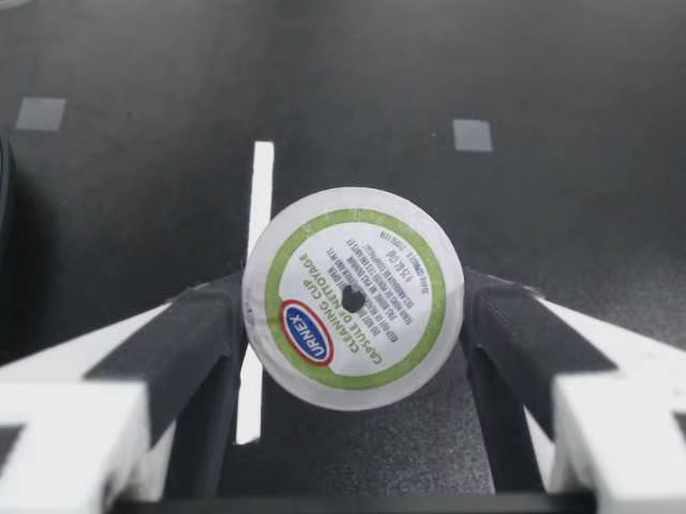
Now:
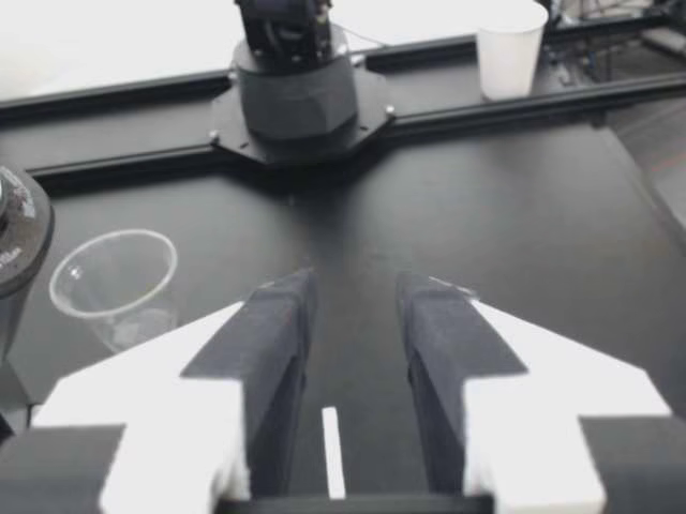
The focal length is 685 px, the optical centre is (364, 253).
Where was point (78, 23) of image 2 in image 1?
out of view
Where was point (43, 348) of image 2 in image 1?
out of view
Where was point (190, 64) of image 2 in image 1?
out of view
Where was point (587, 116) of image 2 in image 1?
out of view
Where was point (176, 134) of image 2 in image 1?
out of view
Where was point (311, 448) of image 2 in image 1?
[237, 204]
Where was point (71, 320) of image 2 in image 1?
out of view
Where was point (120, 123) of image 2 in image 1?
out of view
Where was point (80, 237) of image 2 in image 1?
out of view
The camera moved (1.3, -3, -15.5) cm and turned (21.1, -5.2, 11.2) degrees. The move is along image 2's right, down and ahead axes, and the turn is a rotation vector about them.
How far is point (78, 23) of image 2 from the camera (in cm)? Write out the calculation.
Same point in image 1: out of view, so can't triangulate
Estimated depth ≈ 97.1 cm
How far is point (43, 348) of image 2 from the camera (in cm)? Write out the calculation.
Same point in image 1: out of view, so can't triangulate
Estimated depth ≈ 54.3 cm
